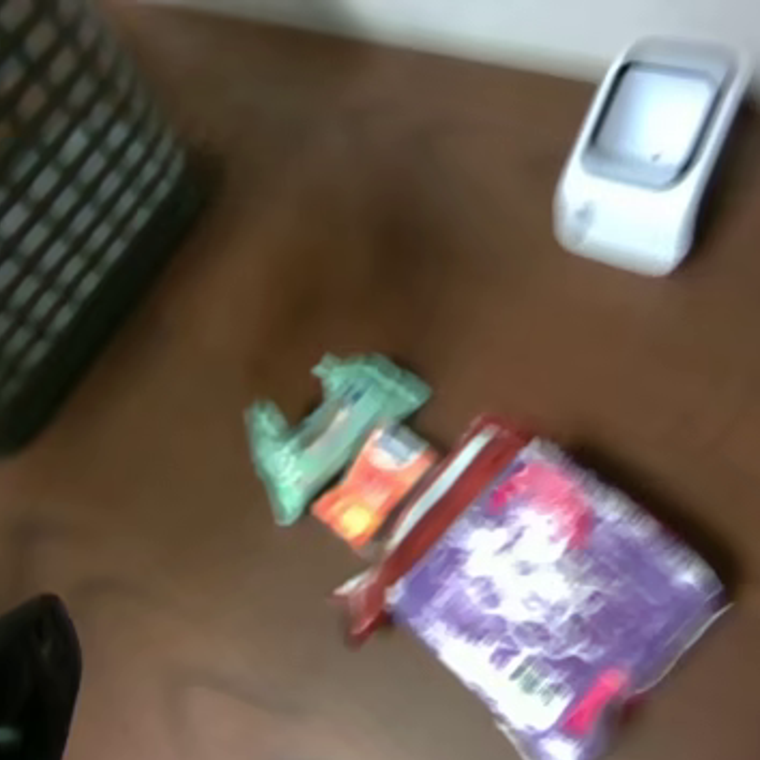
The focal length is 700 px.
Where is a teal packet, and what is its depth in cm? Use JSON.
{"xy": [376, 393], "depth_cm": 47.4}
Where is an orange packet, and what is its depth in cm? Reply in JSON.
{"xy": [396, 458], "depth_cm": 45.3}
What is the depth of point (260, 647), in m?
0.460
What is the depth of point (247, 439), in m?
0.536
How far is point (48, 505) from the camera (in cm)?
57.2
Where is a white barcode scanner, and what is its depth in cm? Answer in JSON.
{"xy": [666, 99], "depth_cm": 44.4}
